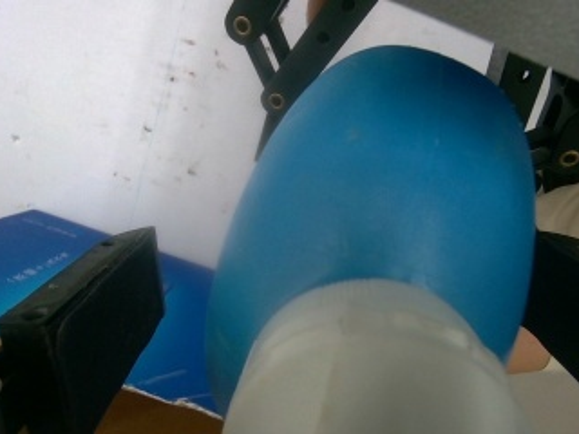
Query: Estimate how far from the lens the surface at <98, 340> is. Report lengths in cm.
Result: 7.2
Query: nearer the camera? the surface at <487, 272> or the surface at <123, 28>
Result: surface at <487, 272>
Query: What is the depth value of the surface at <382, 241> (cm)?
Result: 6.9
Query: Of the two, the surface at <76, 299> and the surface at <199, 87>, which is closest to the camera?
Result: surface at <76, 299>
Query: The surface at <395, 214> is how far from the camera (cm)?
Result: 6.9
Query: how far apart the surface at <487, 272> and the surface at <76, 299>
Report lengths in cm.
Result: 7.3
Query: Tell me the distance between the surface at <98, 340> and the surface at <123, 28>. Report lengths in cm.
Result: 31.5
